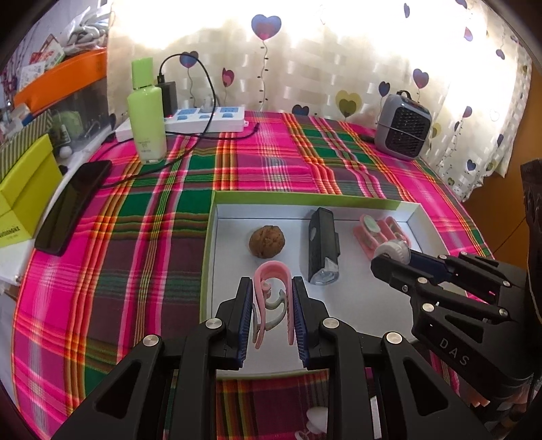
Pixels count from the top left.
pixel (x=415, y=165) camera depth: 37.4 centimeters
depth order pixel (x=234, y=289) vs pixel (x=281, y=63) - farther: pixel (x=281, y=63)
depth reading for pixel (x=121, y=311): 13.1 centimeters
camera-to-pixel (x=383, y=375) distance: 5.3 centimeters
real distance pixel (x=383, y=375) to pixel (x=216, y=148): 31.6 centimeters
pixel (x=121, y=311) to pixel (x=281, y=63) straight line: 51.2 centimeters
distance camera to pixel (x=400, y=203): 20.8 centimeters
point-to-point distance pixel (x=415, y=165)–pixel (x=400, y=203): 27.0 centimeters
